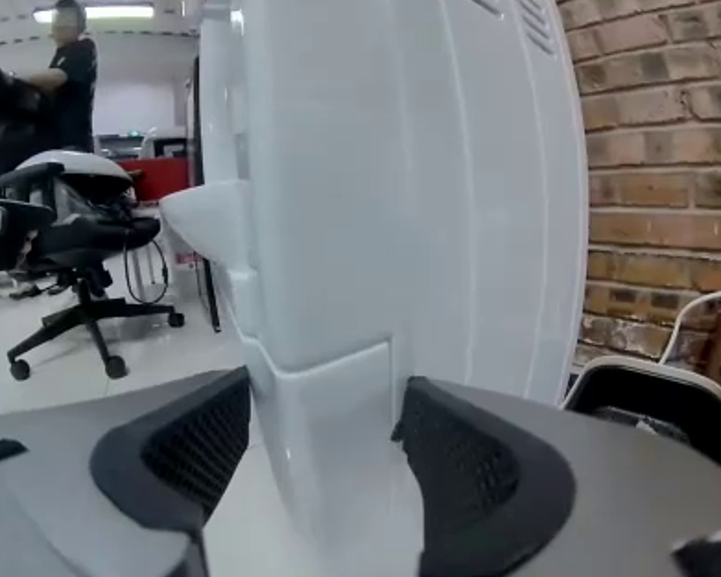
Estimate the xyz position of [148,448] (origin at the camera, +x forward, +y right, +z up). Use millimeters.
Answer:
(57, -52, -44)

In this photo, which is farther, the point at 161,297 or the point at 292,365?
the point at 161,297

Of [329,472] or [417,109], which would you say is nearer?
[417,109]

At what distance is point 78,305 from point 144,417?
1.18 m

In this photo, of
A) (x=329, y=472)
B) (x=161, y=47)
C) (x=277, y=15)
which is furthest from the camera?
(x=161, y=47)

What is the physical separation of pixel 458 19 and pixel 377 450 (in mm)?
192

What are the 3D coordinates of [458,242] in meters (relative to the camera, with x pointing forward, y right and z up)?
(0.108, 0.039, 0.018)

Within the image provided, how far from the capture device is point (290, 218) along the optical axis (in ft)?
0.24

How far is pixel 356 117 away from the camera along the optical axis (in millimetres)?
76

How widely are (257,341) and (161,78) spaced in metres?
4.08

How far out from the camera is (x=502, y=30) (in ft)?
0.32

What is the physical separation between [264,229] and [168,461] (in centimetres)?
7.4

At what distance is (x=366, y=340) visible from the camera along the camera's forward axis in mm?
99

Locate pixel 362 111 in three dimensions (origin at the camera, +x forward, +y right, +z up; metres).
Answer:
(0.076, 0.002, 0.055)

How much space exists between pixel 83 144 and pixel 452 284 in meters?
1.65

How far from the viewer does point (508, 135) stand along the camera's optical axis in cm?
11.1

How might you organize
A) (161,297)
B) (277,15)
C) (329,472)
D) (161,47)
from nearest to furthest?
(277,15), (329,472), (161,297), (161,47)

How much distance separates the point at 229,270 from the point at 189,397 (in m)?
0.05

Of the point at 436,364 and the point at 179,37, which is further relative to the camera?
the point at 179,37

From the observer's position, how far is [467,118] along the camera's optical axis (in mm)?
98

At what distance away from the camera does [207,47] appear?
8.22 inches

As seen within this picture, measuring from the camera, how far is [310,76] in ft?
0.21

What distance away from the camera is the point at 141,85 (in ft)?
7.06
